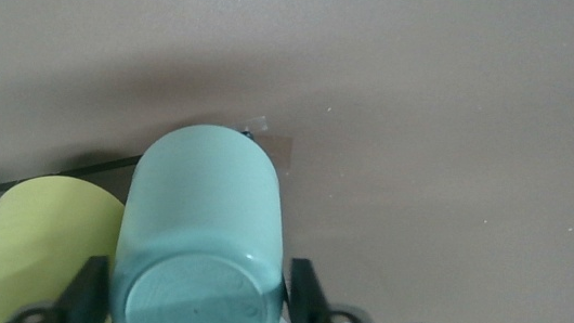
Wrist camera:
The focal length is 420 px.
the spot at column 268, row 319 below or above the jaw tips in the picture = below
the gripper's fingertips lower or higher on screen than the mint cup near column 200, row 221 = lower
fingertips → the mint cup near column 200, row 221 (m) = 0.040
